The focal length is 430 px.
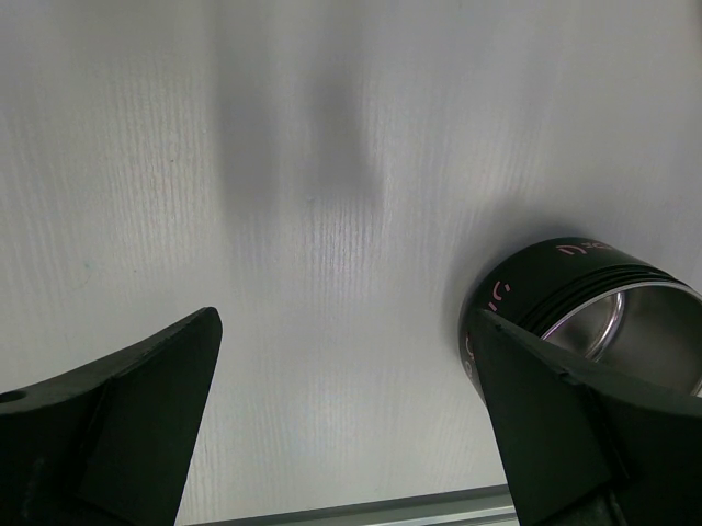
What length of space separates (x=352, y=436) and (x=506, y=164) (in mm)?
194

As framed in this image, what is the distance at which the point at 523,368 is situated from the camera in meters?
0.106

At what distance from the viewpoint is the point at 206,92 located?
0.595 feet

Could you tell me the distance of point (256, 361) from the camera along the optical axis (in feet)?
0.799

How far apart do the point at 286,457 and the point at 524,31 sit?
10.95 inches

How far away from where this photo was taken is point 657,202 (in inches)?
9.90

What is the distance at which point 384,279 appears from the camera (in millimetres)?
237

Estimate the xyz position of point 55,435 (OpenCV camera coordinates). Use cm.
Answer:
(-4.6, 2.6, 6.6)

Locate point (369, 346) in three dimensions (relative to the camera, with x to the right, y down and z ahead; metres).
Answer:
(0.010, 0.048, 0.255)

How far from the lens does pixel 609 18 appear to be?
0.201 m

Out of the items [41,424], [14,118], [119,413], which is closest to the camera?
[41,424]

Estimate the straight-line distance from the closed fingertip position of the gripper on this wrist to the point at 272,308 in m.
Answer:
0.092

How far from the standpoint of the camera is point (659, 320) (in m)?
0.244

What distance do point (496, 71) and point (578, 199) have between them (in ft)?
0.294

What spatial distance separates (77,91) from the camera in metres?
0.172

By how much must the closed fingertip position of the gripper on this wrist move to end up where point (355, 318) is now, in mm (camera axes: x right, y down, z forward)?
(4, 10, 95)

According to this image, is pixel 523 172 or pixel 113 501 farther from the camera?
pixel 523 172

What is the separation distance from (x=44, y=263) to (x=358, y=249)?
0.493 feet

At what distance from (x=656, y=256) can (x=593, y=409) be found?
24.7 cm

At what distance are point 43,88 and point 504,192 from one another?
0.216m

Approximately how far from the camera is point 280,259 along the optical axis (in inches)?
8.67

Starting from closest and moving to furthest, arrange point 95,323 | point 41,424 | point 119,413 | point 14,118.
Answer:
1. point 41,424
2. point 119,413
3. point 14,118
4. point 95,323

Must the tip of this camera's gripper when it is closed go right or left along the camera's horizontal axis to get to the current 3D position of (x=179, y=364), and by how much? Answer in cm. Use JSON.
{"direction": "left", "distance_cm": 4.4}

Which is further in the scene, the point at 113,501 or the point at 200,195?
the point at 200,195

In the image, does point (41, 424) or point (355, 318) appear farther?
point (355, 318)

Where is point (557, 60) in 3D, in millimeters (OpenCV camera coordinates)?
(99, -100, 205)

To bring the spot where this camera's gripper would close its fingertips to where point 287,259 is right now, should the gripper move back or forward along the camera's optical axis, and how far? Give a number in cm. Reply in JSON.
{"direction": "forward", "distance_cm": 7.2}
